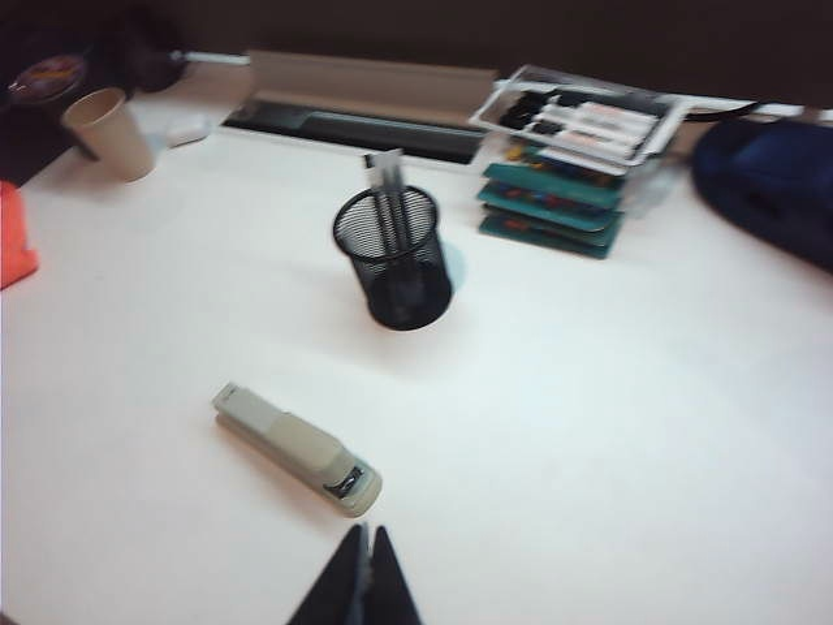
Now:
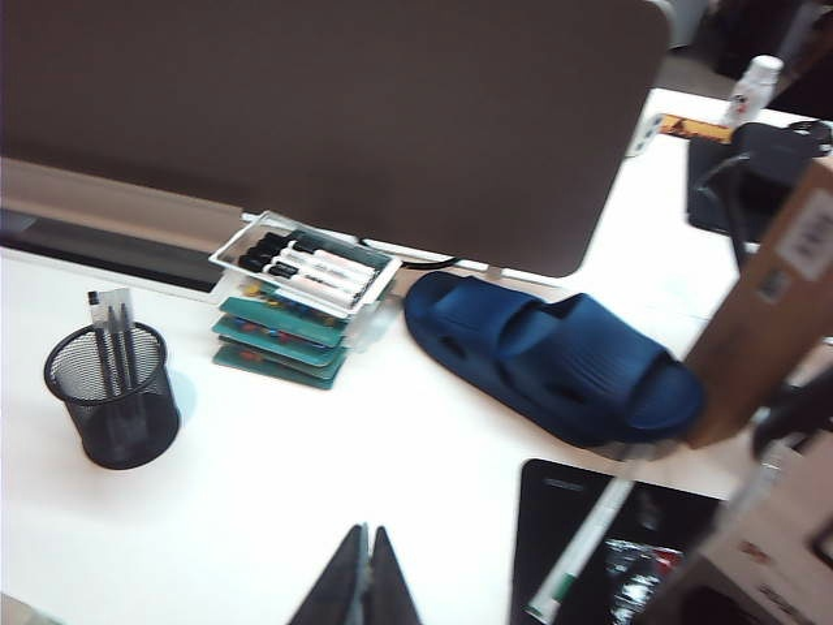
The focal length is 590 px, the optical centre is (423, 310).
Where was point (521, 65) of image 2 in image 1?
out of view
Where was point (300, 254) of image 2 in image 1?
[565, 109]
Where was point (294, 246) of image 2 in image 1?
[558, 101]
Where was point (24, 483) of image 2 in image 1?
[321, 340]
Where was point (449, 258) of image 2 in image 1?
[747, 104]
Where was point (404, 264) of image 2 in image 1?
[688, 115]
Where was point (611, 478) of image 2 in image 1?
out of view
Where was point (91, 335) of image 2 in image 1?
[370, 198]
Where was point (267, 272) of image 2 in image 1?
[530, 131]
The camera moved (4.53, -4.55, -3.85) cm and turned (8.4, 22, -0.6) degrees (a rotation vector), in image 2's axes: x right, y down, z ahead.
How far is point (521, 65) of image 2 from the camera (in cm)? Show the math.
Match in image 1: out of view, so can't triangulate
Estimated depth ≈ 57.0 cm
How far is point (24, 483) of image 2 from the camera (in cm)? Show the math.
Match in image 1: (321, 340)
Lens distortion: small
With the camera's turn undone = (321, 340) rotated by (-8.4, -22, 0.6) degrees = (51, 439)
Parallax in y = 439 - 483 = -44 px
Pixels from centre = 439 - 310 = 129 px
Depth = (focal length * move down - pixels from centre * move ahead) / parallax = (590 * (-4.55) - 129 * (-3.85)) / (-44) = (-2684.5 - (-496.65)) / (-44) = -2187.85 / (-44) = 49.7 cm
